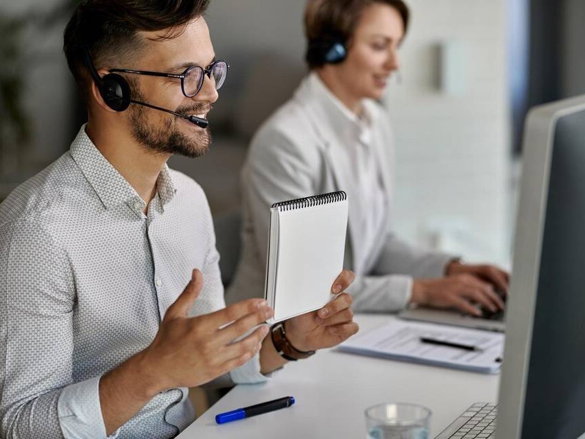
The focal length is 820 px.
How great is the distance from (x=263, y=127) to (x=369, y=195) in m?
0.41

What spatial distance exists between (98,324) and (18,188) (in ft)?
0.84

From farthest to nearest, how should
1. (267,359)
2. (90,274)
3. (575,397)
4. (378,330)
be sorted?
(378,330) → (267,359) → (90,274) → (575,397)

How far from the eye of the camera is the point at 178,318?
1.14 meters

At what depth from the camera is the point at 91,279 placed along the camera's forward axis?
1315 millimetres

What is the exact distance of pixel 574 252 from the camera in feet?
3.06

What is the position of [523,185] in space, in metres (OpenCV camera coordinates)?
(0.25, -0.04, 0.87)

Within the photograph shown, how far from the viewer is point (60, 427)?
1.19m

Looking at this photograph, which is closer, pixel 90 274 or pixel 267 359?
pixel 90 274

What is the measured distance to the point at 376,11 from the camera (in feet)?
8.08

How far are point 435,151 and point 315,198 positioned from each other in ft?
8.09

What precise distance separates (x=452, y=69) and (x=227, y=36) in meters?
1.32

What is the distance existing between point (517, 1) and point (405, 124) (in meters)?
1.42

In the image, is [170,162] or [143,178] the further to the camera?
[170,162]

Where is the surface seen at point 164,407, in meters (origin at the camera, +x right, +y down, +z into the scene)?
(-0.22, 0.33, 1.43)

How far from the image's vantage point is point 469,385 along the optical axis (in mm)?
1522

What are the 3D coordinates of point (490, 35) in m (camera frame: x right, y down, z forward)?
(0.86, -0.80, 3.59)

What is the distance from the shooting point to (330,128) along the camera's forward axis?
244cm

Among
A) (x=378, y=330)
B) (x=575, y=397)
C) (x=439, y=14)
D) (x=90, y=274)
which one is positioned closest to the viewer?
(x=575, y=397)

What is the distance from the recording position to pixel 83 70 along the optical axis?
139cm

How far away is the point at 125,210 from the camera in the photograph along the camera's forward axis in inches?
54.6

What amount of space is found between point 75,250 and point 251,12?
62.2 inches

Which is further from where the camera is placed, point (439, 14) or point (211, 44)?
point (439, 14)
